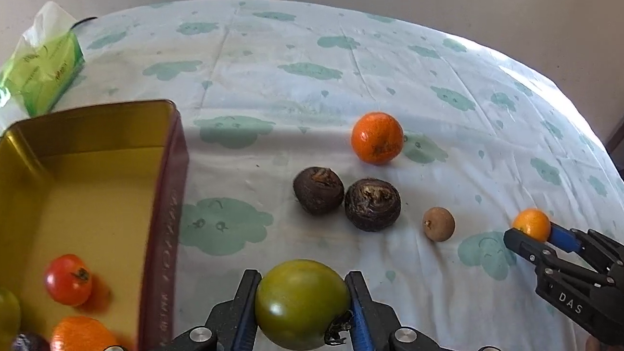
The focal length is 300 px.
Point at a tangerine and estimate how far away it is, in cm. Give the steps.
Pixel: (376, 135)
Edges: (362, 116), (391, 159)
Apparent size = sqrt((391 - 362)^2 + (159 - 116)^2) = 52 px
Physical size: about 4.0 cm
Depth = focal length * physical size / apparent size = 300 * 4.0 / 52 = 23.1 cm
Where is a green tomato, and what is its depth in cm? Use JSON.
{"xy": [301, 295], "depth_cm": 9.7}
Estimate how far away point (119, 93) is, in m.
0.26
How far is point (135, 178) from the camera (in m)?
0.20
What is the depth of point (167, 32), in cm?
34.6
